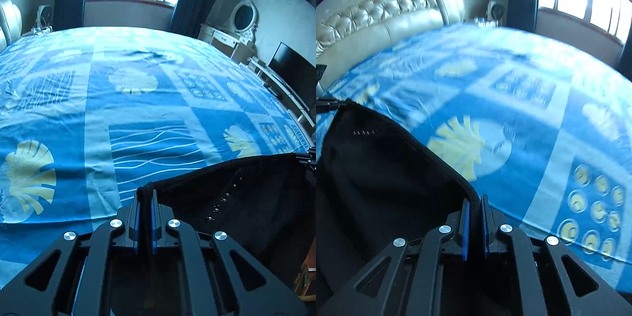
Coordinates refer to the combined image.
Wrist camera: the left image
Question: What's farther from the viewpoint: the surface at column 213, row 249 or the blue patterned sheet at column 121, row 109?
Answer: The blue patterned sheet at column 121, row 109

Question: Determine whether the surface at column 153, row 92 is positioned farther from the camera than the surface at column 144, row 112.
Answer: Yep

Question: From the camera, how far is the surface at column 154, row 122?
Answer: Approximately 10.1 in

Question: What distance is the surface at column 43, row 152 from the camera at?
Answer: Approximately 6.7 in

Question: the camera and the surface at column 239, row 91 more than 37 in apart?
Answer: Nope

